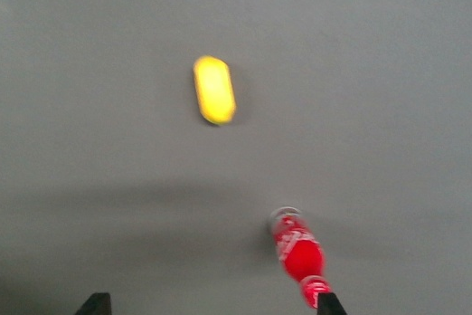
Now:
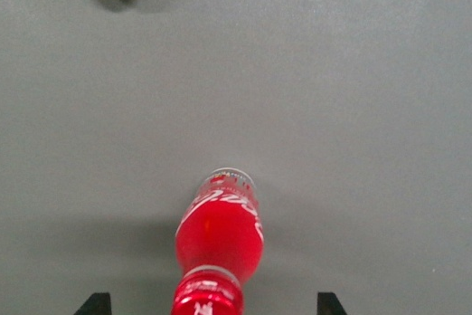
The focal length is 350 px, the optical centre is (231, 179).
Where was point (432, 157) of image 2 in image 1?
[397, 189]
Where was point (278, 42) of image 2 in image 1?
[305, 134]
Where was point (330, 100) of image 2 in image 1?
[337, 163]
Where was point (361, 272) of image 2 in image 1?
[360, 257]
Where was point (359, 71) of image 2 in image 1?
[352, 145]
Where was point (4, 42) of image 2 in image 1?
[143, 150]
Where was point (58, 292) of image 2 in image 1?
[180, 289]
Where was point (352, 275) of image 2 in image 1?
[355, 259]
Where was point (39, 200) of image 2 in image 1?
[167, 237]
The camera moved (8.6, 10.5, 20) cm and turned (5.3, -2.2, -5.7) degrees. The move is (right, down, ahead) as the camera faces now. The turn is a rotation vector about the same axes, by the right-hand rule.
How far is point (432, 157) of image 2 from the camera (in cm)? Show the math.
Same point in image 1: (397, 189)
Lens distortion: small
Corrected for the turn = (397, 189) rotated by (-5.3, 2.2, 5.7) degrees = (412, 240)
Shift in y = 240 − 157 = 83 px
Pixels from centre = 240 − 179 = 61 px
Depth = (focal length × move down − pixels from centre × move ahead) ÷ shift = (350 × 10.5 − 61 × 20) ÷ 83 = (3675 − 1220) ÷ 83 = 2455 ÷ 83 = 29.6 cm
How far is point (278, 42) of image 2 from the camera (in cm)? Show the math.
Same point in image 1: (305, 134)
Lens distortion: small
Corrected for the turn = (305, 134) rotated by (-5.3, 2.2, 5.7) degrees = (321, 175)
Shift in y = 175 − 42 = 133 px
Pixels from centre = 175 − 179 = -4 px
Depth = (focal length × move down − pixels from centre × move ahead) ÷ shift = (350 × 10.5 − (-4) × 20) ÷ 133 = (3675 − (-80)) ÷ 133 = 3755 ÷ 133 = 28.2 cm
